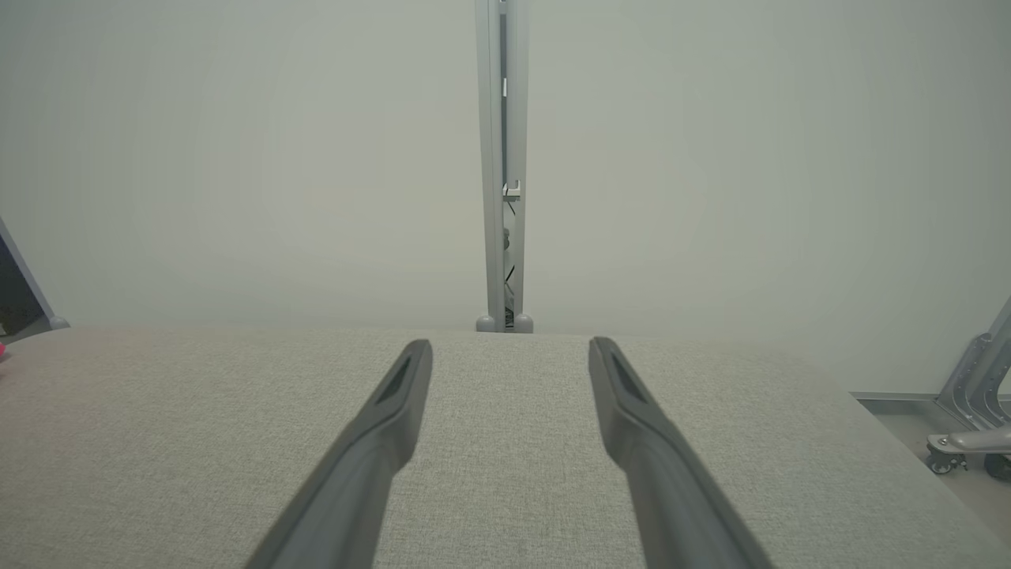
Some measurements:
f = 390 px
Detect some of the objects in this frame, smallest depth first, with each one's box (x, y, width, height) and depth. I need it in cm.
- gray metal stand: [475, 0, 58, 333]; 58.2 cm
- white partition panel: [524, 0, 487, 393]; 64.0 cm
- white partition panel: [0, 0, 486, 329]; 66.5 cm

